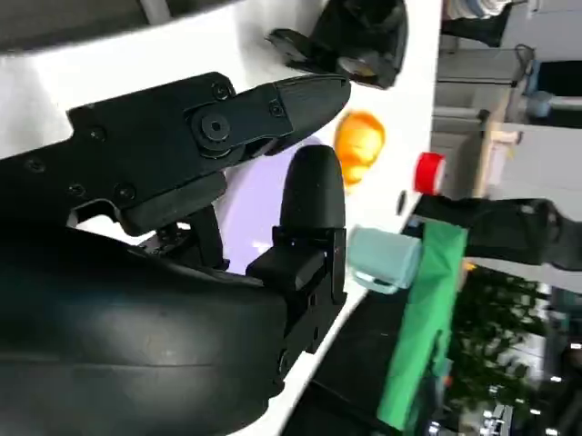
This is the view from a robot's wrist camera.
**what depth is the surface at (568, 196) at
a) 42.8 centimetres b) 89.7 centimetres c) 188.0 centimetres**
c

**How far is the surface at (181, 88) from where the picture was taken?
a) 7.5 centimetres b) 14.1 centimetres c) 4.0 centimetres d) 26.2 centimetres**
a

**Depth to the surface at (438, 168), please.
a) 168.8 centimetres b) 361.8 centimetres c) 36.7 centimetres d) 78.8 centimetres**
d

